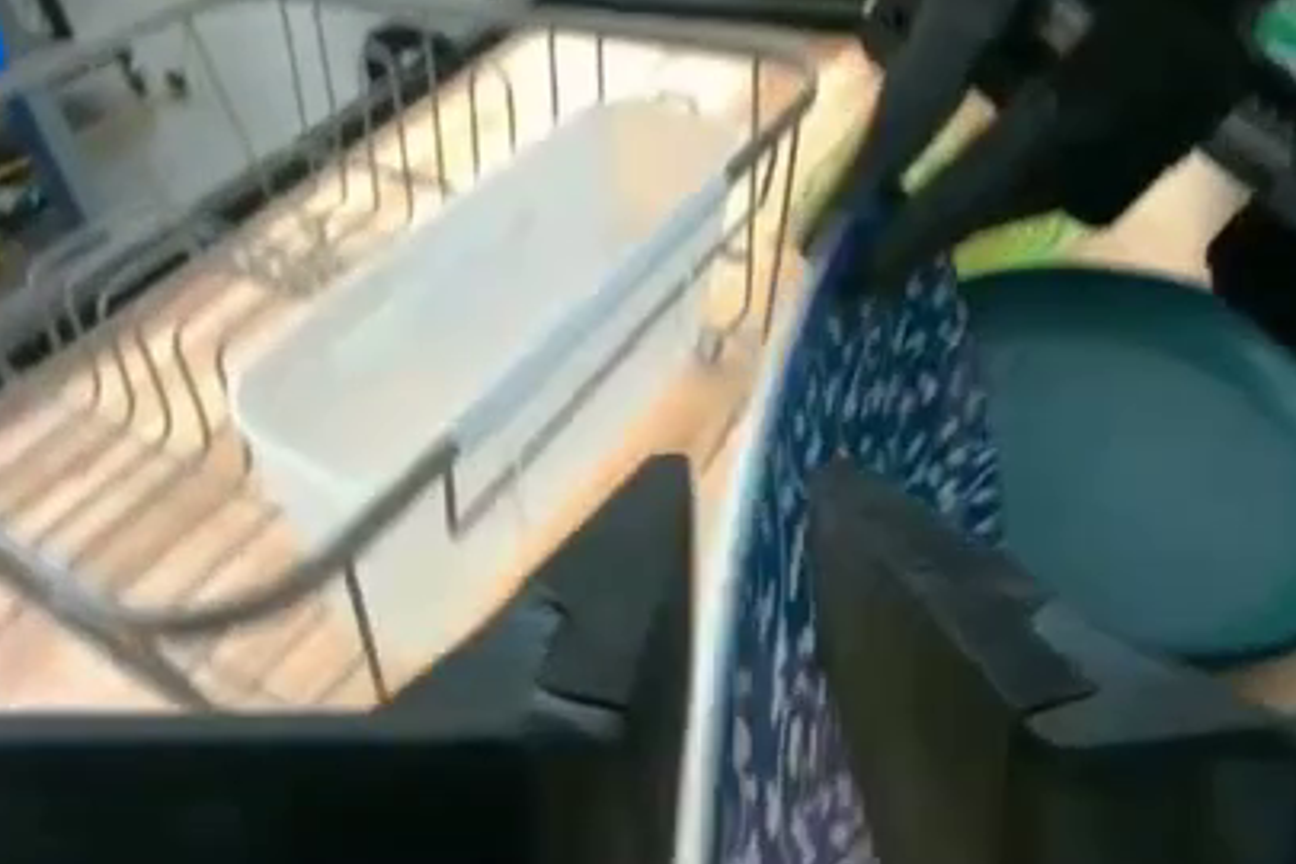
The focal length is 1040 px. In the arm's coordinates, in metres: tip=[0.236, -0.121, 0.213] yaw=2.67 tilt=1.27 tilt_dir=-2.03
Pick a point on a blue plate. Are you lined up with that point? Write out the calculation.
Blue plate: pixel (1201, 456)
Where the gripper would land, going straight down: (754, 696)
Error right in the image ≈ 0.185 m
Error up in the image ≈ 0.207 m
Image right, in the arm's axes = (cos(yaw), sin(yaw)) = (cos(2.67), sin(2.67)) = (-0.891, 0.454)
Image up, in the arm's axes = (-sin(yaw), cos(yaw)) = (-0.454, -0.891)
Move = error right × image right + error up × image up = 0.185 × (-0.891, 0.454) + 0.207 × (-0.454, -0.891) = (-0.259, -0.100) m
Goal = tip + move = (0.236, -0.121) + (-0.259, -0.100) = (-0.023, -0.221) m
Distance to move = √((-0.259)² + (-0.100)²) = 0.278 m
Lined up (within 0.02 m)? 0.278 ≥ 0.02, so no
